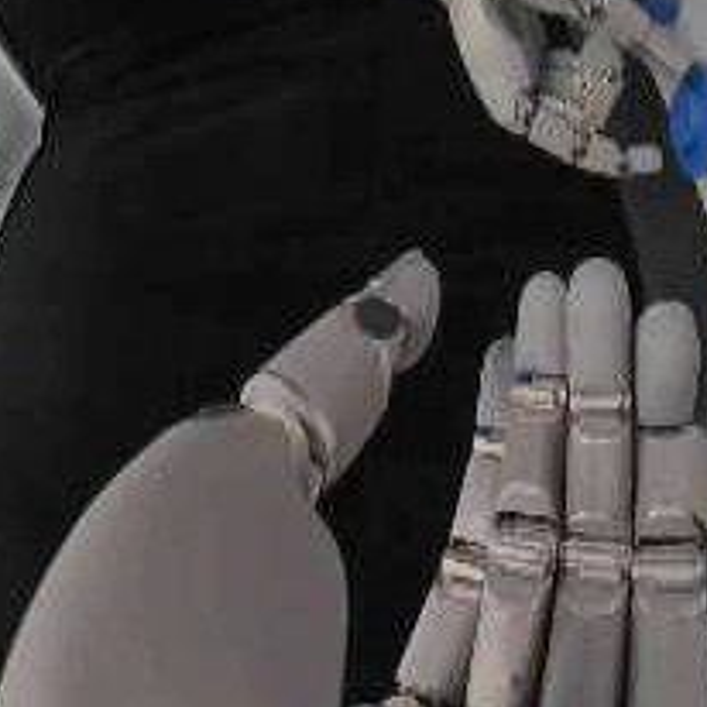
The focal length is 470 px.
How long would a straight line from the spot at (x=5, y=341) to the spot at (x=399, y=197) be, in cm? Round it.

114

Which one is deeper in the image, the spot at (x=283, y=214) or the spot at (x=5, y=90)?

spot at (x=5, y=90)

nearer the camera? the spot at (x=29, y=519) or the spot at (x=5, y=341)

spot at (x=29, y=519)

The spot at (x=121, y=18) is how far from the camera, in cm? Round it.

137

Find the depth of the spot at (x=238, y=362). Give it in cm. Round it.

80

Roughly how far is the spot at (x=5, y=90) from the spot at (x=238, y=362) in the actual scene, in cm? Round it.

147

